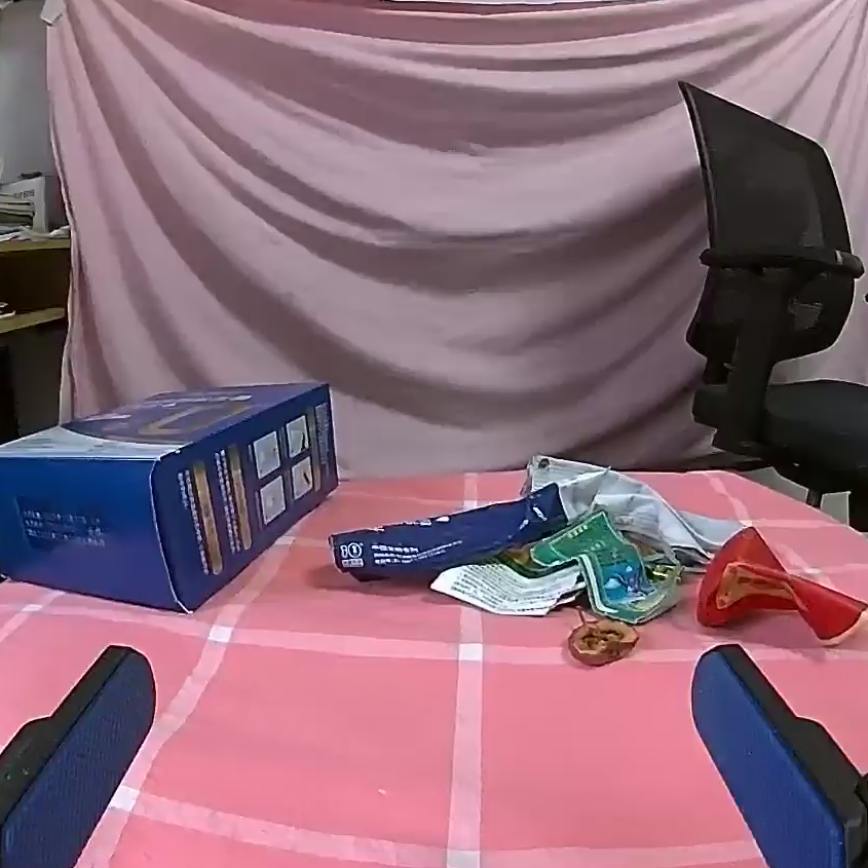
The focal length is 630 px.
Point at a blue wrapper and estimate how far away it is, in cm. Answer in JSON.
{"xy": [447, 538], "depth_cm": 30.6}
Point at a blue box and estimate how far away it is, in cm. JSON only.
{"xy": [170, 486], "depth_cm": 25.3}
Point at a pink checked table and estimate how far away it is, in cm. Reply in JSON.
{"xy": [313, 805], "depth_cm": 17.0}
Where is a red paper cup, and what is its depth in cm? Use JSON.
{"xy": [764, 586], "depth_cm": 24.3}
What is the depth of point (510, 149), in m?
1.045
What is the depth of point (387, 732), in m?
0.203
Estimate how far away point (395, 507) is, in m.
0.413
